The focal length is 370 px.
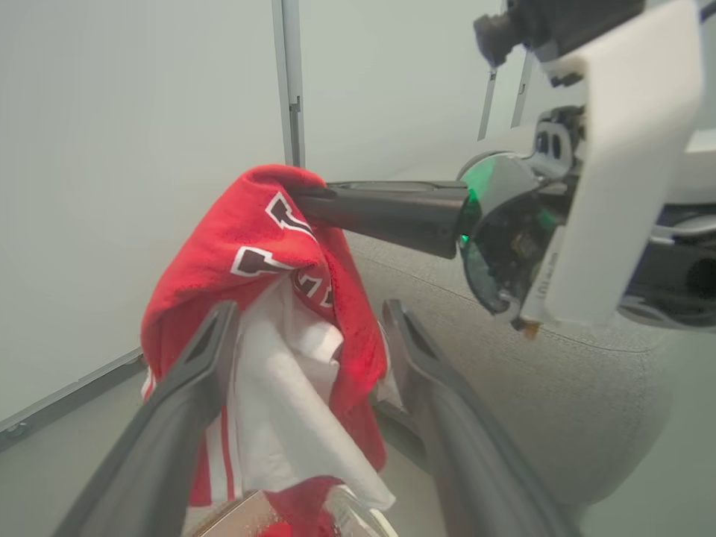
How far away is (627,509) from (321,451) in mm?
680

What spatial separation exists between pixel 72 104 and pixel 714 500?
3.908ft

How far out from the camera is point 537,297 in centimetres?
12.5

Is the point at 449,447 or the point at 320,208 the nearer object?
the point at 449,447

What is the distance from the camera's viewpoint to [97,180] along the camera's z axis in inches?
22.51

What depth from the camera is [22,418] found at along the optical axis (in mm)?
577

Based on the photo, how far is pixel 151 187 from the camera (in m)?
0.650

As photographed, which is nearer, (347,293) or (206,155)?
(347,293)

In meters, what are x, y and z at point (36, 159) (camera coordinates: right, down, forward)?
(-0.483, -0.167, 0.492)

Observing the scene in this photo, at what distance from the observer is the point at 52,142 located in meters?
0.503

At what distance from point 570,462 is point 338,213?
0.444 metres

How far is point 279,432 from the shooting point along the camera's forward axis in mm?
158

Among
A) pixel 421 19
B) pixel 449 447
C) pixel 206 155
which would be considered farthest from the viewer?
pixel 421 19

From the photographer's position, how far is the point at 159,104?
24.32 inches

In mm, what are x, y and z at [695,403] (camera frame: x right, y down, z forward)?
(679, 271, 761)

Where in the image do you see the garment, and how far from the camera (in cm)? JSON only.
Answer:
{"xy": [228, 247], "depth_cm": 12.6}

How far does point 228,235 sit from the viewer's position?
13.0 cm

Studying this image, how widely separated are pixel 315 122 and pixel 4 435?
97.2 cm
